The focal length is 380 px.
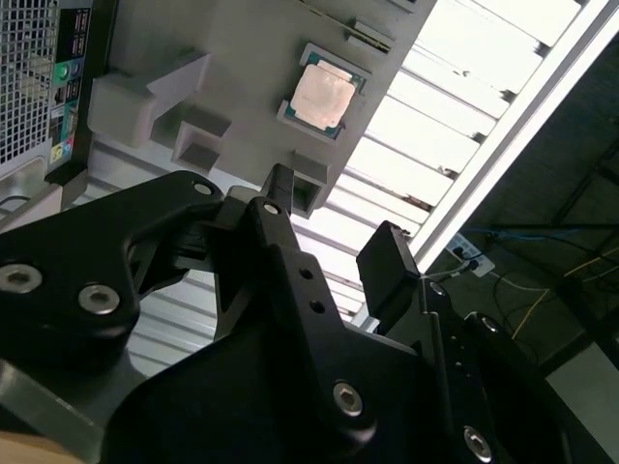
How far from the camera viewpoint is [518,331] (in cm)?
156.8

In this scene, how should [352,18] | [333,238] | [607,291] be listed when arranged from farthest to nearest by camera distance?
[607,291]
[333,238]
[352,18]

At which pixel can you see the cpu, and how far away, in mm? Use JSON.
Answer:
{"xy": [321, 94], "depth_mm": 303}

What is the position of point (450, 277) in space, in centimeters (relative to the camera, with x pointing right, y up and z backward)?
(53.1, -17.9, -142.6)

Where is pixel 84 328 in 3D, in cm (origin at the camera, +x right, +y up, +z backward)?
(-3.4, -1.5, -5.8)

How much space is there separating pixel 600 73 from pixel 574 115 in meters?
0.117

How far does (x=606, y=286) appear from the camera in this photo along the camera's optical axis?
1423 mm

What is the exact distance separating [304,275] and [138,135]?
0.155 meters

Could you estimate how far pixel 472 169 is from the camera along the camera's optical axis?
35.3 cm

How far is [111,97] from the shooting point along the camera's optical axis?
0.188m

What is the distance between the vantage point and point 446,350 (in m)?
0.088

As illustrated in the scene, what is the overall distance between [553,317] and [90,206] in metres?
1.811

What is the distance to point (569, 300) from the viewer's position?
136.8 cm

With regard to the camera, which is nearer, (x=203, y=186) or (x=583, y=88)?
(x=203, y=186)

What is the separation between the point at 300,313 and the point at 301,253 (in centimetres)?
2.2

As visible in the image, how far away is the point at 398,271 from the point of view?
0.418ft

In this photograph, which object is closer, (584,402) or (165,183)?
(165,183)

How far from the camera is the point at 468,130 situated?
33.6 cm
